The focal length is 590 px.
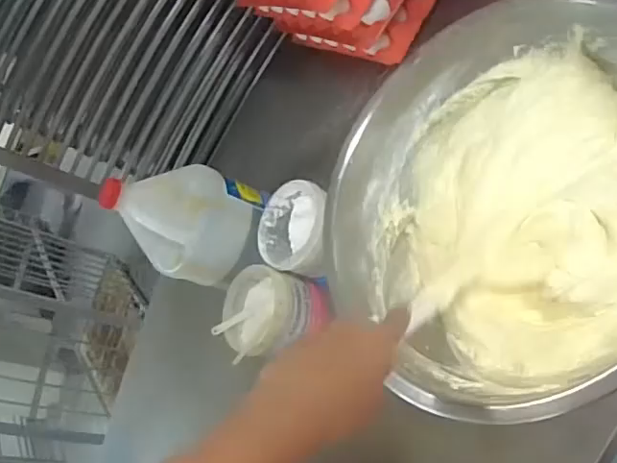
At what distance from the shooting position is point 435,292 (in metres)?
0.50

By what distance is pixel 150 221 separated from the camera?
75.5cm

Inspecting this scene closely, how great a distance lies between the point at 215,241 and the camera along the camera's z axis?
0.80 m

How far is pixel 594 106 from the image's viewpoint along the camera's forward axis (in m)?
0.52
